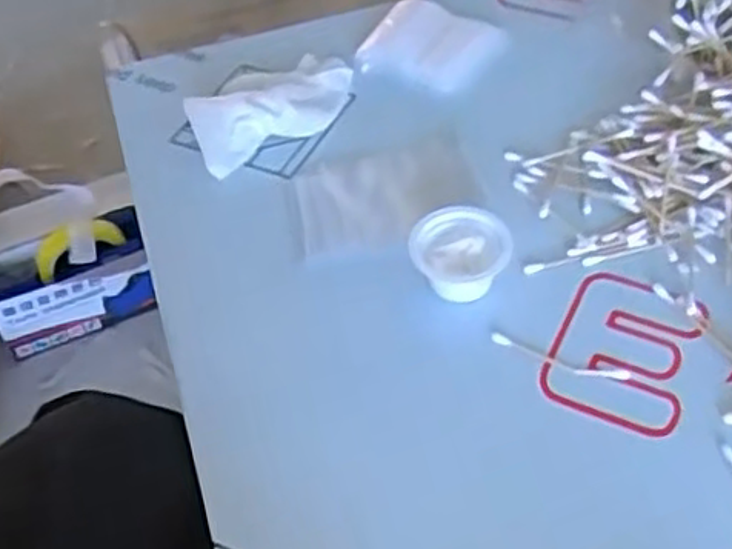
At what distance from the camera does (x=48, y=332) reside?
1.059 metres

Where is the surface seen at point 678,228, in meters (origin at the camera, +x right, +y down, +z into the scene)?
(0.176, -0.026, 0.518)

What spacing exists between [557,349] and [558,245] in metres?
0.071

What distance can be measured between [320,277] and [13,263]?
64.1cm

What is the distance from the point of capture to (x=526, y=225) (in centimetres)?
52.9

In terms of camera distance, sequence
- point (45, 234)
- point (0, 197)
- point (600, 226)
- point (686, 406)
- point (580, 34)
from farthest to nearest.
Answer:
point (0, 197), point (45, 234), point (580, 34), point (600, 226), point (686, 406)

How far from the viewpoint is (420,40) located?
2.089 ft

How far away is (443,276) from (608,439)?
120mm

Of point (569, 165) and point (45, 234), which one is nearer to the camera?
point (569, 165)

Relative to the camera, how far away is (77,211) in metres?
1.104

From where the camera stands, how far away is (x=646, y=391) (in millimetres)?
458

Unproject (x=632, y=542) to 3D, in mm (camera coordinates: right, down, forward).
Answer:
(119, 120, 410)

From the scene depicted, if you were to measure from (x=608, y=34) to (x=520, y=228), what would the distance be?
0.199m

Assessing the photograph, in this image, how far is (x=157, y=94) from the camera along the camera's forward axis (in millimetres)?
640

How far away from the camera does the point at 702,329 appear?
0.482 metres

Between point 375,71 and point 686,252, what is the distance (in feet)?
0.810

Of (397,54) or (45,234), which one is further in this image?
(45,234)

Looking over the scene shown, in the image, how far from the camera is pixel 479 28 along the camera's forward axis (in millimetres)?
642

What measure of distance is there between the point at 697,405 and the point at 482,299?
12.2 cm

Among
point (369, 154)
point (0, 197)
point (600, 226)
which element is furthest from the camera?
point (0, 197)

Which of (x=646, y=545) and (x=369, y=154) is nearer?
(x=646, y=545)

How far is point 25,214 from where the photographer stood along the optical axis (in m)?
1.111

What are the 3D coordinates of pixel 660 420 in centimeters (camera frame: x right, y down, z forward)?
(14.4, 7.1, 44.8)
